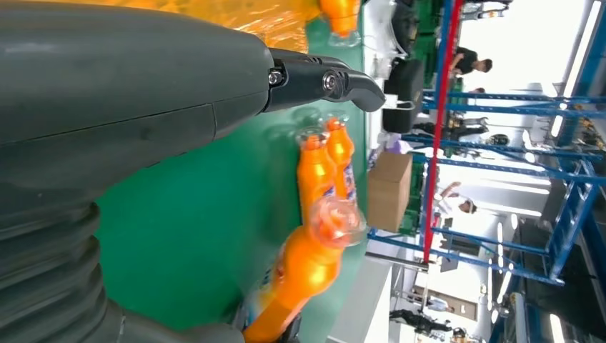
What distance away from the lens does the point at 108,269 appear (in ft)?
0.955
